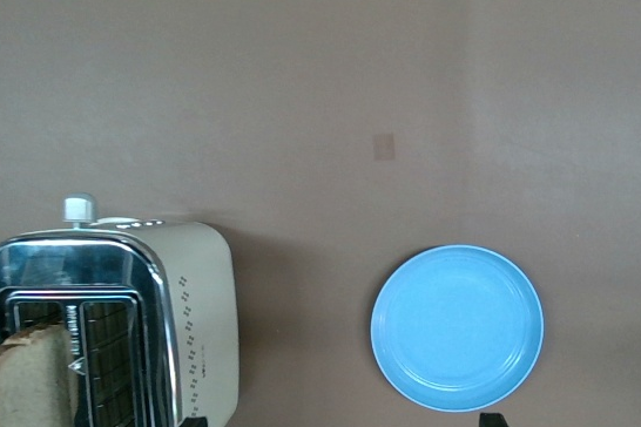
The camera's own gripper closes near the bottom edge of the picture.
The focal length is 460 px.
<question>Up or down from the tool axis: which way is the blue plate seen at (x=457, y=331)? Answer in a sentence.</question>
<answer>In the gripper's frame, pointing straight at the blue plate seen at (x=457, y=331) requires the gripper to move down.</answer>
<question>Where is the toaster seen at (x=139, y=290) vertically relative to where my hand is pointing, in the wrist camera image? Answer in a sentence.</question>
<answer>In the wrist camera image, the vertical offset of the toaster seen at (x=139, y=290) from the gripper's pointing line is 0.6 inches up.</answer>
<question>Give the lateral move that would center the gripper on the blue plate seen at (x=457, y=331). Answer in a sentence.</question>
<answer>The lateral shift required before the jaws line up with the blue plate seen at (x=457, y=331) is 4.2 inches right.</answer>
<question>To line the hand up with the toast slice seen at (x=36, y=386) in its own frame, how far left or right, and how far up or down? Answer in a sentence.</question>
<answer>Aligning the claw with the toast slice seen at (x=36, y=386) in the gripper frame takes 10.2 inches left and 2.4 inches down.</answer>
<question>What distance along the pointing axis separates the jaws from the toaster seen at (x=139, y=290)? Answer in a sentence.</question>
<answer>The approach-axis offset between the TCP and the toaster seen at (x=139, y=290) is 7.7 inches.</answer>
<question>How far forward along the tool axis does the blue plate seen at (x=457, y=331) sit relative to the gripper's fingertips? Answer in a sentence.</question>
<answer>Projected onto the approach axis, the distance from the fingertips to the blue plate seen at (x=457, y=331) comes to 14.7 inches.</answer>
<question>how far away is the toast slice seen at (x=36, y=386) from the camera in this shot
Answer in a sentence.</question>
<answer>The range from the camera to the toast slice seen at (x=36, y=386) is 14.1 inches.</answer>
